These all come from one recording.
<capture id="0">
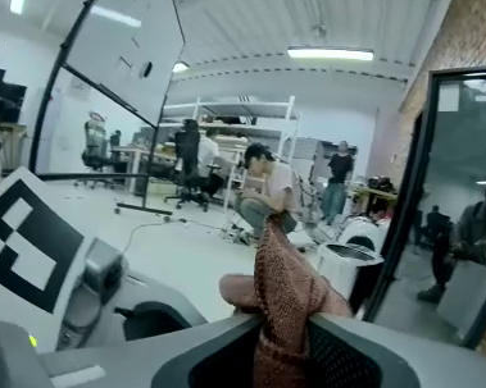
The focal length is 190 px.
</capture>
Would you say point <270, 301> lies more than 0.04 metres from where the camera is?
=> Yes
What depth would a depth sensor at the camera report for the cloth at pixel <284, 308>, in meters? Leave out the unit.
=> 0.09
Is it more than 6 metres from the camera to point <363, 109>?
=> No
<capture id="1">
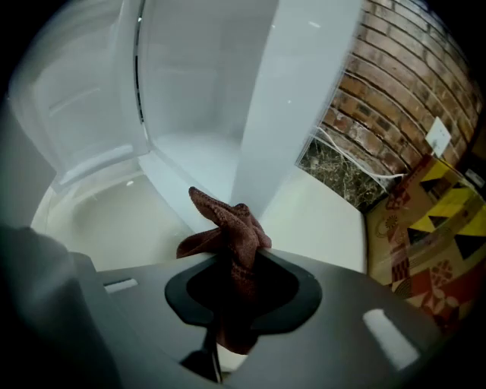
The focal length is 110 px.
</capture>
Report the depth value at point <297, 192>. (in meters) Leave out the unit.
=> 0.31
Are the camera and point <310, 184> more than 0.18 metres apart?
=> Yes
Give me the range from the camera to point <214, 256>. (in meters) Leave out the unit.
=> 0.08
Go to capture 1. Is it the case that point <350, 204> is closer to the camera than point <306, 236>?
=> No
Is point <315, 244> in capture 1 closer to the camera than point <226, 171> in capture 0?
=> Yes
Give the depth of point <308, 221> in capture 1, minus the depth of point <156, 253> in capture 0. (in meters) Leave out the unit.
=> -0.93
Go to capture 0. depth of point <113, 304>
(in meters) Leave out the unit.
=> 0.12
